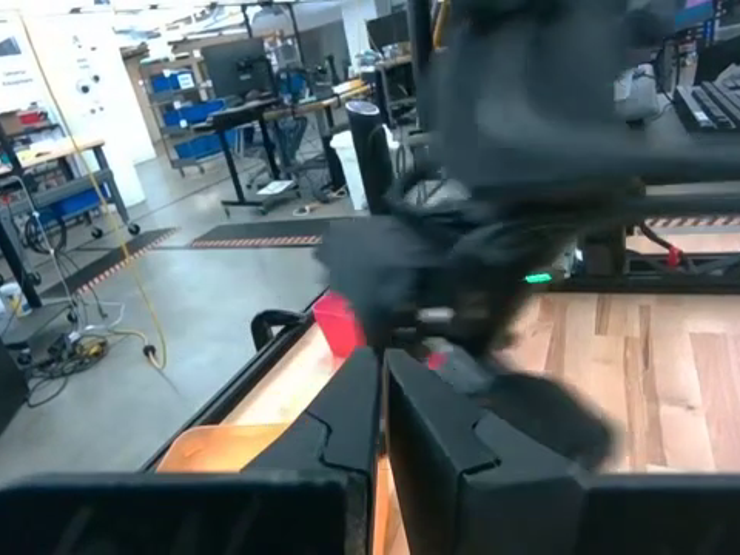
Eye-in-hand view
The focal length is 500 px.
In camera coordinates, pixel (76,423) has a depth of 7 ft.
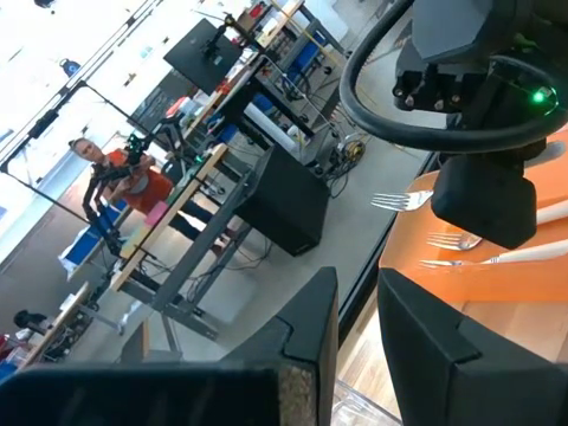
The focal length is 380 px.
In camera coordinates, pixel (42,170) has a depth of 12 ft.
